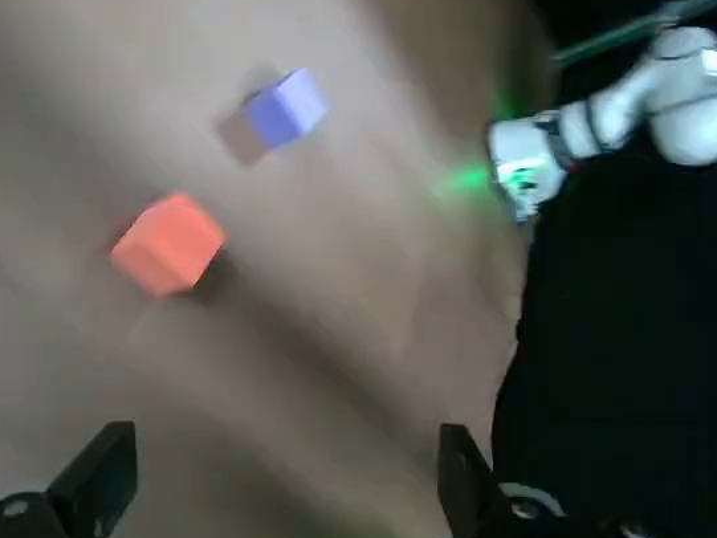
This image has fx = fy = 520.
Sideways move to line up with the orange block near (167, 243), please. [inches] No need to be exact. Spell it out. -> left: five inches
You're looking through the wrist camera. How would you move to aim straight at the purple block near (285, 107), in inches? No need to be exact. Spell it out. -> left: one inch, up: six inches
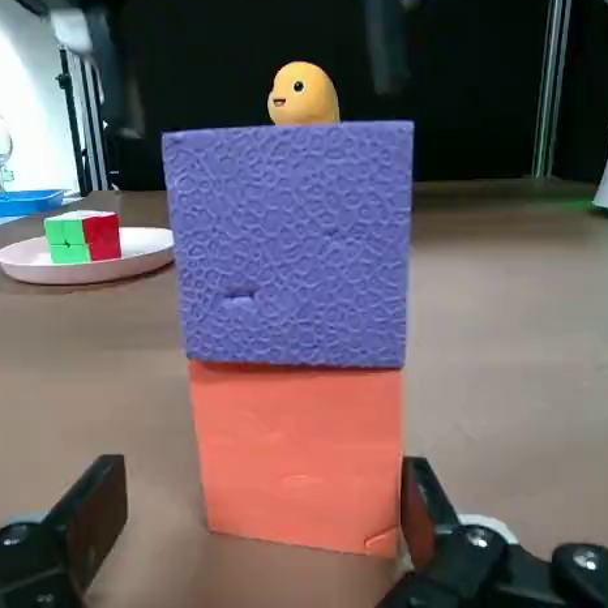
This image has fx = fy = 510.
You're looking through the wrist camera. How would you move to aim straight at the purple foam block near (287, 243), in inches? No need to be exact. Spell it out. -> right: zero inches, up: three inches
